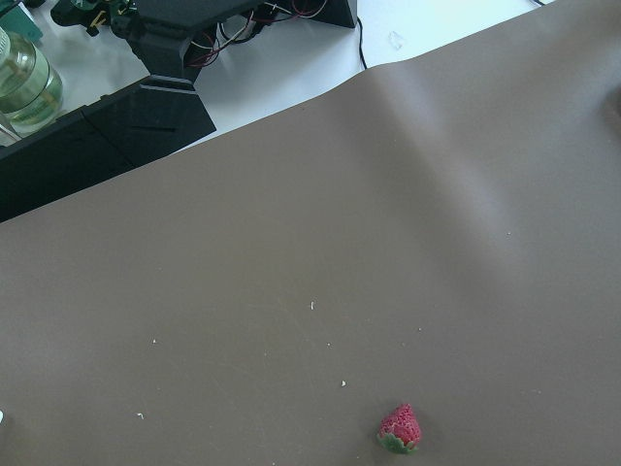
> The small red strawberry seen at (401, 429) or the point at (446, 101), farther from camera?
the point at (446, 101)
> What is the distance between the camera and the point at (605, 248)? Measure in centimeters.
39.9 centimeters
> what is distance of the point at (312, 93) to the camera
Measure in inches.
23.3 inches
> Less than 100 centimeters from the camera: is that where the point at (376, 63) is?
yes
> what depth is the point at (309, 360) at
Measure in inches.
15.4 inches
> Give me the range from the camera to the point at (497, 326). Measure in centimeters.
38.6 centimeters
